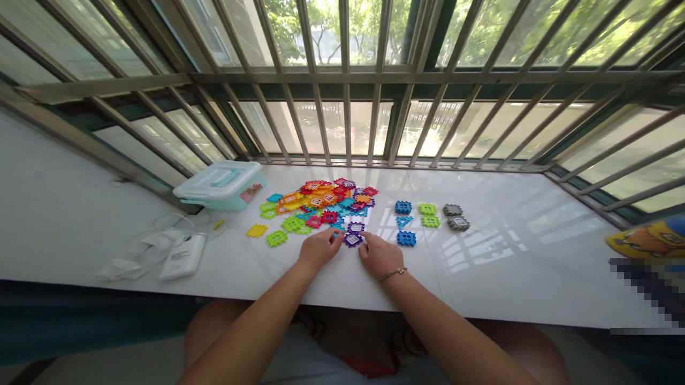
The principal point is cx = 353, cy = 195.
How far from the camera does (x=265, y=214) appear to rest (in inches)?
22.67

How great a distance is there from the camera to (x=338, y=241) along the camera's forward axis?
0.438 meters

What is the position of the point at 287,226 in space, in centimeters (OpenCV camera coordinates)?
(-21.1, 13.3, 53.1)

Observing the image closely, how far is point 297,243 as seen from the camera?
48.8 centimetres

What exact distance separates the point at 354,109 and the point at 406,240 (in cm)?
622.8

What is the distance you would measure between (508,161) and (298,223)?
952mm

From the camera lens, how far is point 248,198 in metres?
0.609

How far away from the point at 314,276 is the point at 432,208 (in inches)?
18.19

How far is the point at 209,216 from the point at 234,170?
23.0 cm

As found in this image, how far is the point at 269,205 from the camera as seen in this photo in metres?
0.604

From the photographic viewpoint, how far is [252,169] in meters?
0.592

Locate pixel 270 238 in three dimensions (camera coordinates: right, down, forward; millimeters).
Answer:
(-248, 172, 495)

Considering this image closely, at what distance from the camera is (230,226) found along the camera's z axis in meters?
0.541

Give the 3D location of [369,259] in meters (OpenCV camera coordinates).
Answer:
(0.039, 0.206, 0.405)

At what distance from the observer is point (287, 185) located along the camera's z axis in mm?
817

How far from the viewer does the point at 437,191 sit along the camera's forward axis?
96.0 cm

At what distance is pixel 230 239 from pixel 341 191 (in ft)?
1.332
